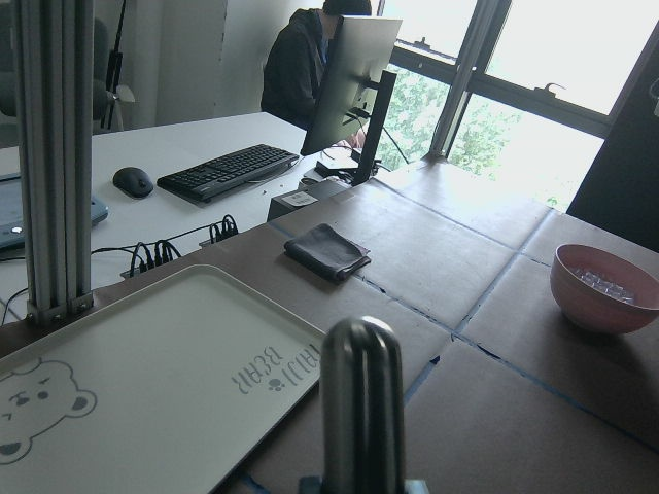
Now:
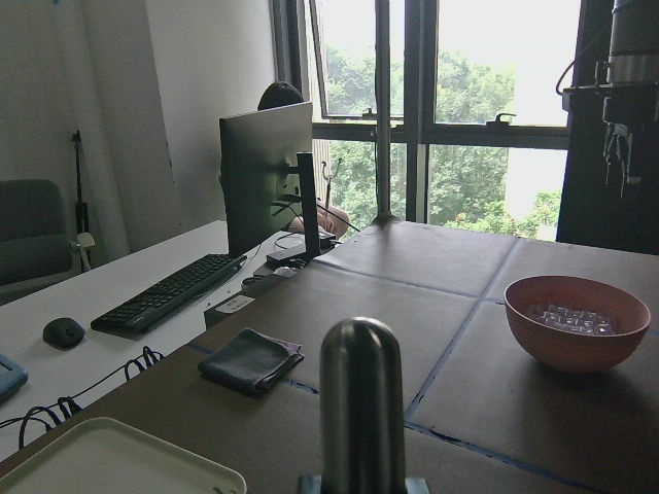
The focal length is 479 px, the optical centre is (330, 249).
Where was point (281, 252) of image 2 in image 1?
[331, 162]
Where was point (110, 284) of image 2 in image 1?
[169, 147]
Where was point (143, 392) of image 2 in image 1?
[237, 254]
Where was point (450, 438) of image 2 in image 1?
[492, 355]
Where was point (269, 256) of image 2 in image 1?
[320, 162]
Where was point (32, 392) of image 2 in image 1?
[110, 229]
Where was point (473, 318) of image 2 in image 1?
[512, 267]
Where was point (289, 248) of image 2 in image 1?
[337, 160]
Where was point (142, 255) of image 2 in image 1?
[196, 127]
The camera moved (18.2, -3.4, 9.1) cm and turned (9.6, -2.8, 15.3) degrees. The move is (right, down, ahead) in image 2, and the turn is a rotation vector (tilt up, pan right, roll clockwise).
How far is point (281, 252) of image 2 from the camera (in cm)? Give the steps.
Match in image 1: (331, 162)
Lens distortion: small
Corrected for the turn = (331, 162) rotated by (-9.6, 2.8, -15.3) degrees = (342, 242)
Shift in x = 342 - 281 = 61 px
Pixels from centre = 342 - 330 = 12 px
Depth = (focal length * move right - pixels from centre * move ahead) / shift = (479 * 18.2 - 12 * 9.1) / 61 = (8717.8 - 109.2) / 61 = 8608.6 / 61 = 141.1 cm
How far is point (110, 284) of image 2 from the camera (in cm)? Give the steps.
Match in image 1: (169, 147)
Lens distortion: small
Corrected for the turn = (169, 147) rotated by (-9.6, 2.8, -15.3) degrees = (186, 270)
Shift in x = 186 - 110 = 76 px
Pixels from centre = 186 - 330 = -144 px
Depth = (focal length * move right - pixels from centre * move ahead) / shift = (479 * 18.2 - (-144) * 9.1) / 76 = (8717.8 - (-1310.4)) / 76 = 10028.2 / 76 = 132.0 cm
